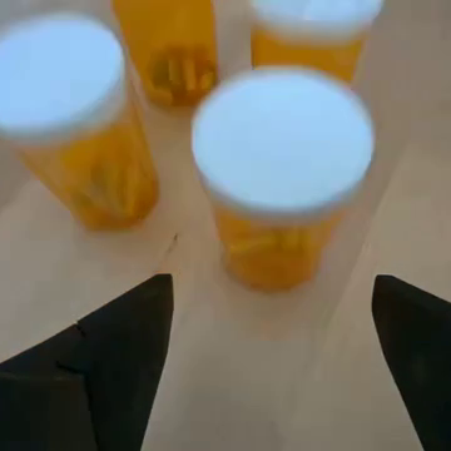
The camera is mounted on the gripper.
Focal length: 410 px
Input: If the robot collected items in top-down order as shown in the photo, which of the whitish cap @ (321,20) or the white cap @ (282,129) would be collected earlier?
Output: the whitish cap
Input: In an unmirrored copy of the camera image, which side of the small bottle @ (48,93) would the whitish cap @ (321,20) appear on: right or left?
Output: right
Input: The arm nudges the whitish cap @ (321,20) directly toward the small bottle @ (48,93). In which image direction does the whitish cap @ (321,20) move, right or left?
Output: left
